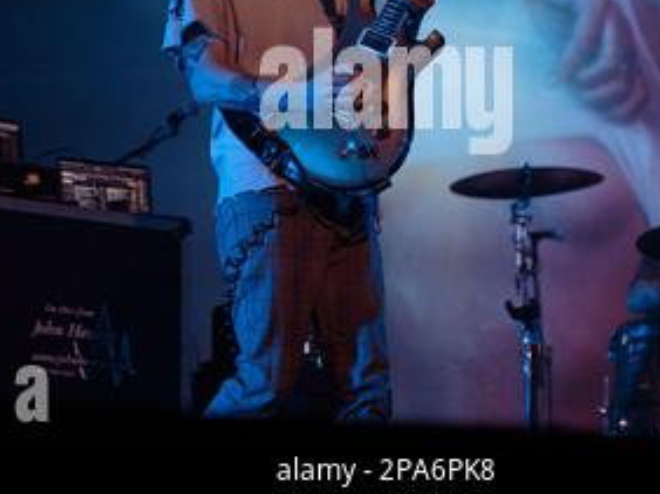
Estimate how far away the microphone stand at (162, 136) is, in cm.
676.2
